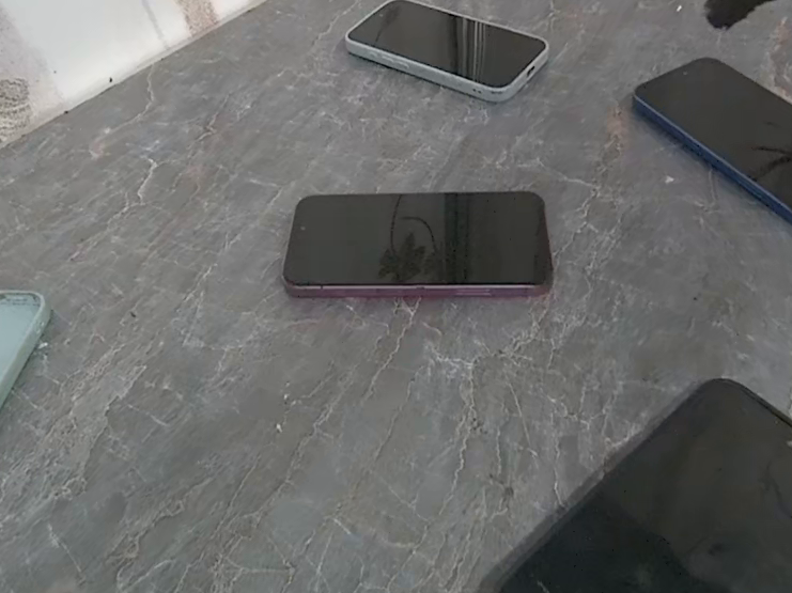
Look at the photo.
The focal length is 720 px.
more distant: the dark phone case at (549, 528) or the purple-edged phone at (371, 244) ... purple-edged phone
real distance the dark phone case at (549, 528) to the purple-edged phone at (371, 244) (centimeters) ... 17.3
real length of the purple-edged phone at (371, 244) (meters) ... 0.143
